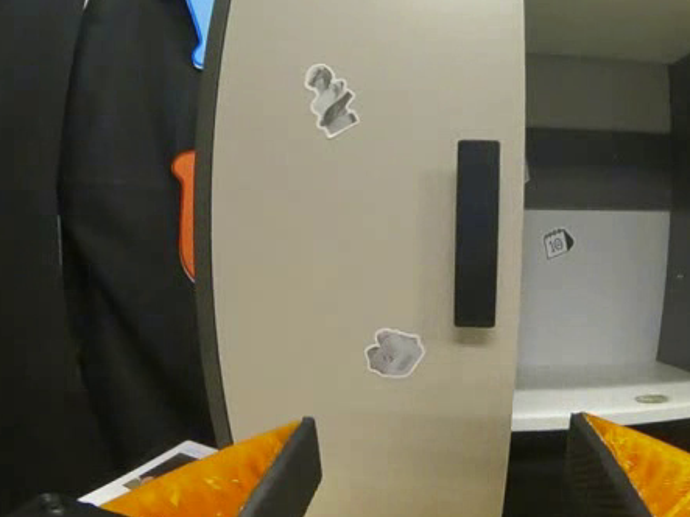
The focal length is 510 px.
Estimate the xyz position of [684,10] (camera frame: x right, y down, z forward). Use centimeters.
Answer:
(30.0, -25.8, 32.2)

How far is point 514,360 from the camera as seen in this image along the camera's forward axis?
35.1cm

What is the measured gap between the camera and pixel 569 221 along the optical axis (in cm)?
57.8

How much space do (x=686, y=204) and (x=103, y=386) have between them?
1006 mm

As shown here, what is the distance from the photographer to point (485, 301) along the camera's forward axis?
1.050 ft

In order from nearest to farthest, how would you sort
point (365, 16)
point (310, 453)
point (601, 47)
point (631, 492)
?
point (631, 492) < point (310, 453) < point (365, 16) < point (601, 47)

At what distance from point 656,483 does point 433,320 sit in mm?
269

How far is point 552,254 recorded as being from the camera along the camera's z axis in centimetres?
58.9

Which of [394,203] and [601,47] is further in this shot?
[601,47]

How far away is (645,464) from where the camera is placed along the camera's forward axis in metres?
0.10

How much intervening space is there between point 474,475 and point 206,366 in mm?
245

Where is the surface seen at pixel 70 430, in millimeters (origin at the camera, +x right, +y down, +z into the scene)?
(-517, 358, 761)

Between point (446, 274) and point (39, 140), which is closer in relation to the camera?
point (446, 274)

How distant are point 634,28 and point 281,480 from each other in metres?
0.53

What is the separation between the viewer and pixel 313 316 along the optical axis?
37.6cm

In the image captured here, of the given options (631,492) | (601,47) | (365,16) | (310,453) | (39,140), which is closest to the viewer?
(631,492)

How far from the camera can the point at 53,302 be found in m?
0.76

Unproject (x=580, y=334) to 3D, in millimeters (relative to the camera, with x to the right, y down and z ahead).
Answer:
(304, 120, 599)

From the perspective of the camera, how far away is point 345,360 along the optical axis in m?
0.38

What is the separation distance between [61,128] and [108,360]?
0.47 meters

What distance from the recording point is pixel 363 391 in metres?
0.38

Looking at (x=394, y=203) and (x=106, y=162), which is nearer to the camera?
(x=394, y=203)

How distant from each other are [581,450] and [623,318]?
0.55 meters
